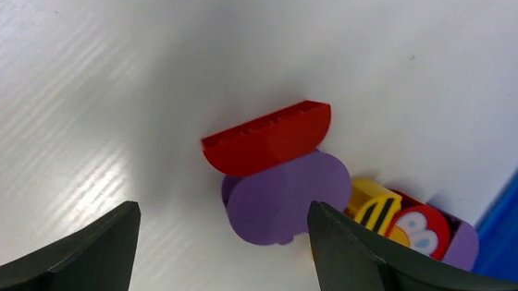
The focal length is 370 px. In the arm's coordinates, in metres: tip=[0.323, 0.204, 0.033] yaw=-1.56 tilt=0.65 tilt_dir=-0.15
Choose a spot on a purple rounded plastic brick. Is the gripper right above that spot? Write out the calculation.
Purple rounded plastic brick: at (282, 196)
Going straight down, the gripper lands at: (210, 180)
Offset right in the picture ~ 0.032 m
Offset up in the picture ~ -0.001 m
Picture right, in the arm's axes = (cos(yaw), sin(yaw)) = (cos(-1.56), sin(-1.56)) = (0.011, -1.000)
Picture up, in the arm's axes = (-sin(yaw), cos(yaw)) = (1.000, 0.011)
Move = offset right * picture right + offset up * picture up = 0.032 * (0.011, -1.000) + (-0.001) * (1.000, 0.011) = (-0.001, -0.032) m
New position = tip + move = (0.323, 0.204) + (-0.001, -0.032) = (0.322, 0.172) m
Length of the move = sqrt((-0.001)**2 + (-0.032)**2) = 0.032 m
Lined up (within 0.02 m)? 0.032 >= 0.02, so no
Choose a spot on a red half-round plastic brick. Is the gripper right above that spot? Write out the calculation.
Red half-round plastic brick: at (268, 134)
Going straight down, the gripper lands at: (210, 180)
Offset right in the picture ~ 0.025 m
Offset up in the picture ~ 0.029 m
Picture right, in the arm's axes = (cos(yaw), sin(yaw)) = (cos(-1.56), sin(-1.56)) = (0.011, -1.000)
Picture up, in the arm's axes = (-sin(yaw), cos(yaw)) = (1.000, 0.011)
Move = offset right * picture right + offset up * picture up = 0.025 * (0.011, -1.000) + 0.029 * (1.000, 0.011) = (0.029, -0.025) m
New position = tip + move = (0.323, 0.204) + (0.029, -0.025) = (0.352, 0.179) m
Length of the move = sqrt(0.029**2 + (-0.025)**2) = 0.038 m
Lined up (within 0.02 m)? 0.038 >= 0.02, so no
